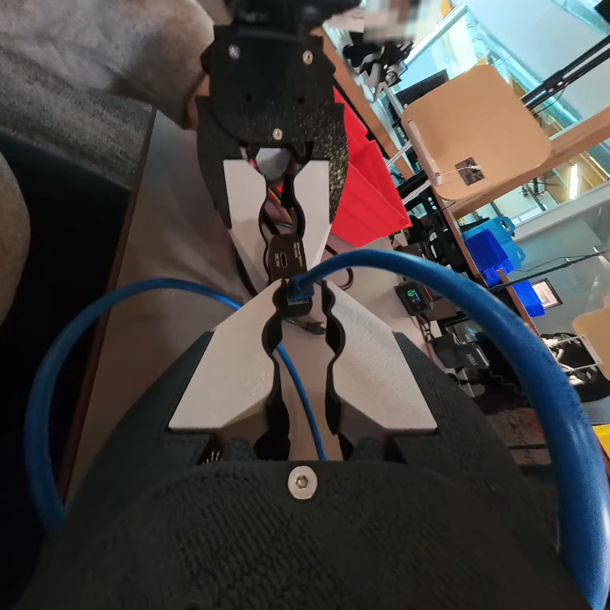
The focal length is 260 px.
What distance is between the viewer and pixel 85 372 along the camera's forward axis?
134 mm

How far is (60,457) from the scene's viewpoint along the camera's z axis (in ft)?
0.38

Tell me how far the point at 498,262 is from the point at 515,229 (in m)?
2.47

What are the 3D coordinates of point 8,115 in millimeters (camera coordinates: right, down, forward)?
(-866, -553, 747)

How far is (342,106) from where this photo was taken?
0.521ft

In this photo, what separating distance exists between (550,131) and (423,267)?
588.2 cm

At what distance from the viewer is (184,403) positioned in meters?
0.07

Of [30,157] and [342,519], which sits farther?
[30,157]

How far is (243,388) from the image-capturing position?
0.07m

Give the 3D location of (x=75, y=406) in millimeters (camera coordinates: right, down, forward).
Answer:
(-113, 50, 125)

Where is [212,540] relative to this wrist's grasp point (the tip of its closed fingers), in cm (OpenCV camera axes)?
(-1.5, 5.3, -11.0)

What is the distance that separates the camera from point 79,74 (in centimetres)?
17.6

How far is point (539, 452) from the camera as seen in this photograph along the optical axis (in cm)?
291.0

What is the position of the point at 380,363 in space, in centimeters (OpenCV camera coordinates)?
(2.4, 1.9, 8.2)

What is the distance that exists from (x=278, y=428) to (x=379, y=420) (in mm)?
161

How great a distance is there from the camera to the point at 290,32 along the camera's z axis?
0.14m

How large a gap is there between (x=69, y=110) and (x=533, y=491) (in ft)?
16.12

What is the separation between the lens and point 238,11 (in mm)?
118

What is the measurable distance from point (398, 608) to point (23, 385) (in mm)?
179

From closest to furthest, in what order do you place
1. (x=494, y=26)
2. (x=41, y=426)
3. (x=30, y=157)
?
(x=41, y=426) → (x=30, y=157) → (x=494, y=26)

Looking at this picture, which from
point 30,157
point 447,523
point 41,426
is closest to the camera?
point 447,523

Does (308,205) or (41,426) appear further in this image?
(308,205)

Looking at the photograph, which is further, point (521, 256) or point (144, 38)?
point (521, 256)

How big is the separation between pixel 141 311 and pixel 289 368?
0.12m

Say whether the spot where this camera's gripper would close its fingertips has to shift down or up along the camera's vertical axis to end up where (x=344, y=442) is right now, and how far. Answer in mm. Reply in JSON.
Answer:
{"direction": "down", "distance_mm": 149}

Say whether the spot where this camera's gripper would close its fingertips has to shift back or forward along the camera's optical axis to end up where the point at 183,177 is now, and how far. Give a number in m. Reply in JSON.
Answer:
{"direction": "forward", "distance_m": 0.083}

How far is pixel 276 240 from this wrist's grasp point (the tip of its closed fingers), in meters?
0.03
